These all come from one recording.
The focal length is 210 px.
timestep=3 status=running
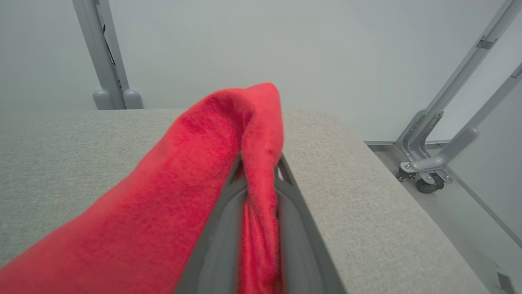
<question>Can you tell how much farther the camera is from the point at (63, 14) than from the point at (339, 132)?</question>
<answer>2.3 inches</answer>
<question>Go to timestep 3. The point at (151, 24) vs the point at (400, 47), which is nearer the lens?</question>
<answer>the point at (151, 24)</answer>
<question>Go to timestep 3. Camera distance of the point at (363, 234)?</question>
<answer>7.7 inches</answer>
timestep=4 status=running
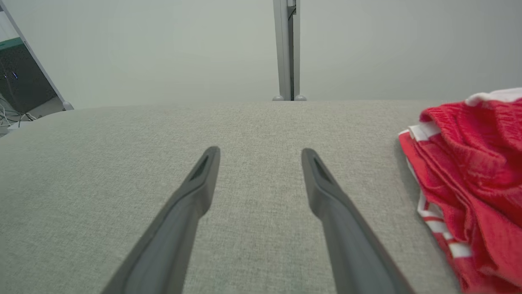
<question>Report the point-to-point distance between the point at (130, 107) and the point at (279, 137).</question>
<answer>14.7 inches</answer>
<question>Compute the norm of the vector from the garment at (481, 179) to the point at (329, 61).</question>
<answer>20.3 inches</answer>
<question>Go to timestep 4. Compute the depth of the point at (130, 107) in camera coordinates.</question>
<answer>17.9 inches</answer>
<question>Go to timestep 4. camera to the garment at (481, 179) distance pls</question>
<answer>4.9 inches</answer>
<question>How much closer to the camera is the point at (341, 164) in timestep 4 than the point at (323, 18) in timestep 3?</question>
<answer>10.6 inches</answer>
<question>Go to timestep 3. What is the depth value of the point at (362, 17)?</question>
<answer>19.6 inches</answer>
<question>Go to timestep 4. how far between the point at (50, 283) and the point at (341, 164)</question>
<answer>10.7 inches</answer>
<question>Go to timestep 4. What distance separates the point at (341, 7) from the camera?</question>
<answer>19.3 inches</answer>
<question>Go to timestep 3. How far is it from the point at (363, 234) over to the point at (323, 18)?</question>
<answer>19.3 inches</answer>
